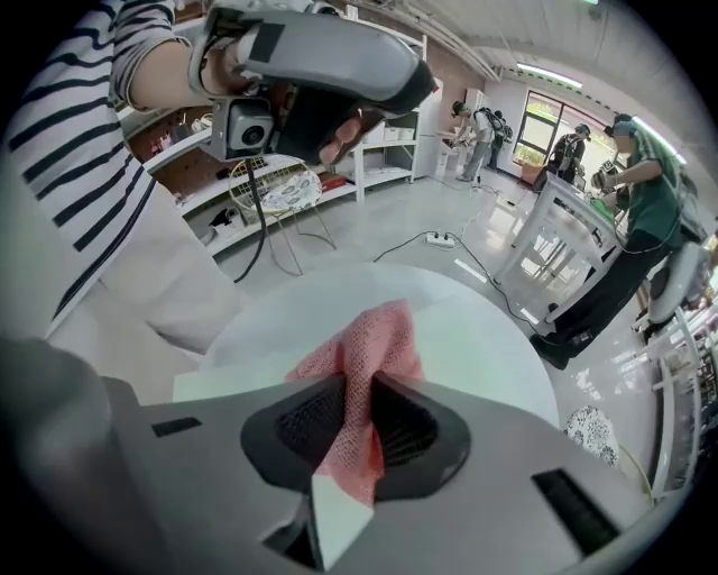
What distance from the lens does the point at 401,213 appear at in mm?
1610

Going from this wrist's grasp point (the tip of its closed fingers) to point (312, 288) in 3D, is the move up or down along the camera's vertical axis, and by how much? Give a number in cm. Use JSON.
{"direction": "up", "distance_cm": 5.4}

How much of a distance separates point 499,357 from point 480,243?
1.610m

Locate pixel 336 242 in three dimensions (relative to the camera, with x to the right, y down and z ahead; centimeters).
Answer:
(-19.0, -38.3, 136.1)

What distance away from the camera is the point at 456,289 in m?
0.230

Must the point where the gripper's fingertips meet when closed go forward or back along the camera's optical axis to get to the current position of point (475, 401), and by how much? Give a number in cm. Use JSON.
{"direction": "back", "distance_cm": 5.2}

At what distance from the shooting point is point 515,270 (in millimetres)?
1142

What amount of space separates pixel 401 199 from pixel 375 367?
2.071 meters

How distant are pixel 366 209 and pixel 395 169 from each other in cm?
100.1

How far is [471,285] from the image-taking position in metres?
1.069

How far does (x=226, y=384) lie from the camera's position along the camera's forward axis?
16.4cm

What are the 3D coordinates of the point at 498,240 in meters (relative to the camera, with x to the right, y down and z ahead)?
(1.403, -0.478, 1.387)

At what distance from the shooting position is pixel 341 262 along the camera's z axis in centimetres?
122.3

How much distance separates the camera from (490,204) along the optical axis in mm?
1867

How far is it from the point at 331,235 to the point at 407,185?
4.763 feet

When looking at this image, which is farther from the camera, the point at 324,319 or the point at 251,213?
the point at 251,213

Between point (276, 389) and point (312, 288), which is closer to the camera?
point (276, 389)

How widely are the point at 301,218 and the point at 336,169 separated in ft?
3.004

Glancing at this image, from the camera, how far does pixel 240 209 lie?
1.153 m

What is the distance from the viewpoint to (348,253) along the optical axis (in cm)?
127.9

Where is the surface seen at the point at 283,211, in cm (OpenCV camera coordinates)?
(-42.1, -42.7, 85.0)

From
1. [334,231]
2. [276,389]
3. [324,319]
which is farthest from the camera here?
[334,231]

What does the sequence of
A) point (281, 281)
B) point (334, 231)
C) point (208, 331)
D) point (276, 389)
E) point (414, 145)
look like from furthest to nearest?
point (414, 145) > point (334, 231) > point (281, 281) > point (208, 331) > point (276, 389)

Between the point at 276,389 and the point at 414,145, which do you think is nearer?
the point at 276,389

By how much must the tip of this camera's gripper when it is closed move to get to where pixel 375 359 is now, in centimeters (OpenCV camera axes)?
(1.8, -0.5, 0.2)

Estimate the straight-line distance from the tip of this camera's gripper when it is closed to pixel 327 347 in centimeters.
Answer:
2.5

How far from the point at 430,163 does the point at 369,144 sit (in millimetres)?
1326
